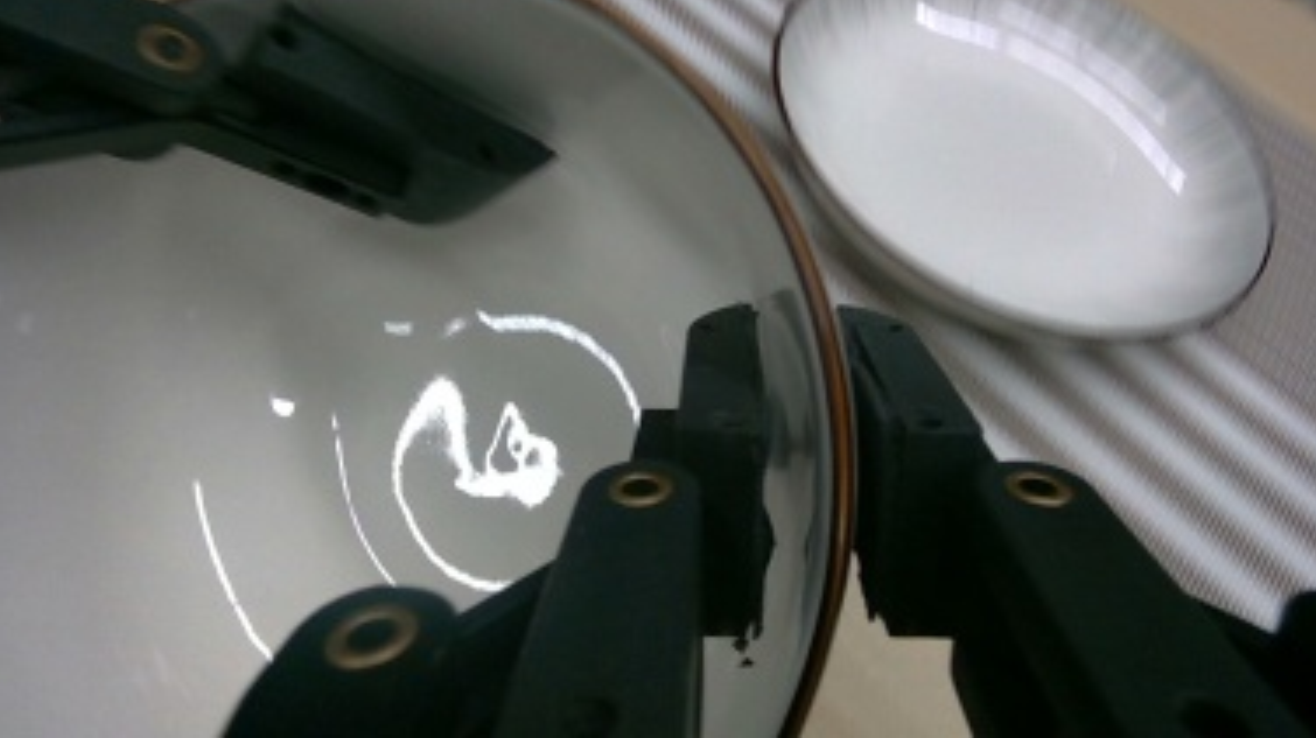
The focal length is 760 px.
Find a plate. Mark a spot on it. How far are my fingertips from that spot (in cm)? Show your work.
Where the fingertips would meet: at (786, 362), depth ≈ 11.2 cm
Plate: at (1034, 169), depth ≈ 28.4 cm
Forward = object depth - fingertip depth = 28.4 - 11.2 = 17.2 cm
Right of the fingertips ≈ 10.6 cm
Down from the fingertips ≈ -6.2 cm
Total distance = sqrt(forward^2 + right^2 + down^2) = sqrt(17.2^2 + 10.6^2 + (-6.2)^2) = 21.1 cm
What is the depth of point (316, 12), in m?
0.089
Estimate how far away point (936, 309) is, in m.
0.251
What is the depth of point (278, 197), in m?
0.117
